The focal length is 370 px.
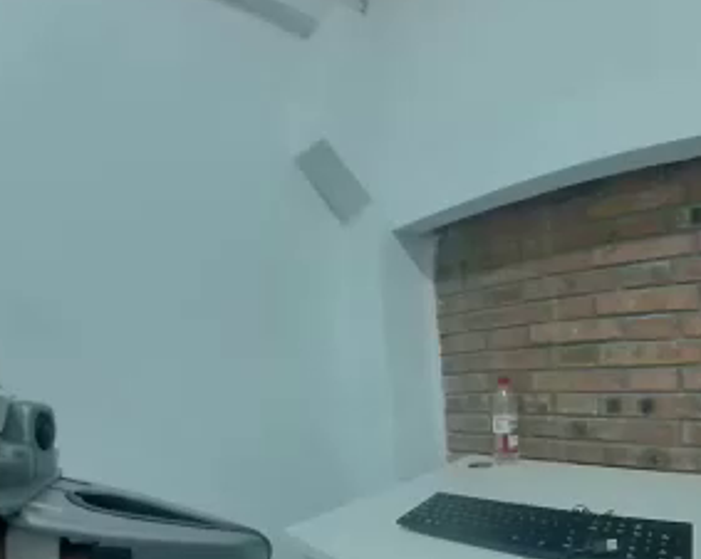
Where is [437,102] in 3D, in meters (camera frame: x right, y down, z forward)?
(0.211, -0.489, 1.029)

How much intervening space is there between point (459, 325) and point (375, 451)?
43.2cm

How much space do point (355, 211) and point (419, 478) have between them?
0.76 meters

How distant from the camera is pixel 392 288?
105.6cm

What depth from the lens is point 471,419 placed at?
0.96 metres

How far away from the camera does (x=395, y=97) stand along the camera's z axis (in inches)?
45.70

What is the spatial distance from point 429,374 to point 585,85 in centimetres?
83.1

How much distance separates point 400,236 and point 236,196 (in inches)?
17.49

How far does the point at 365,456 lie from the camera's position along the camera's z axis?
0.97 metres

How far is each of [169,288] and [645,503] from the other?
40.88 inches

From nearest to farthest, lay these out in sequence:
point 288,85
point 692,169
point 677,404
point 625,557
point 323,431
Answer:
point 625,557, point 677,404, point 692,169, point 323,431, point 288,85

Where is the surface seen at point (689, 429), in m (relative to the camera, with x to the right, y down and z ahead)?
(0.677, 0.261, 0.515)

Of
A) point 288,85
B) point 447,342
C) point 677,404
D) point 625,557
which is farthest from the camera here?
point 288,85

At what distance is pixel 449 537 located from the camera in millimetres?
440

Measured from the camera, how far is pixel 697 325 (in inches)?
21.93

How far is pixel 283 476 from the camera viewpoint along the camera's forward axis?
848mm

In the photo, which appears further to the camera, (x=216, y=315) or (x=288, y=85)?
(x=288, y=85)

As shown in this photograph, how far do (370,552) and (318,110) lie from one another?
120.5 centimetres

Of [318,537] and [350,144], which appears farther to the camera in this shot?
[350,144]

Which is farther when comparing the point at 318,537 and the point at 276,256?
the point at 276,256

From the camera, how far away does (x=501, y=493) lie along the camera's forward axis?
593 millimetres

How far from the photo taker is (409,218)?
1.04 metres

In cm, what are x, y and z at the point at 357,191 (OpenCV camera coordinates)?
(1.7, -24.3, 110.1)
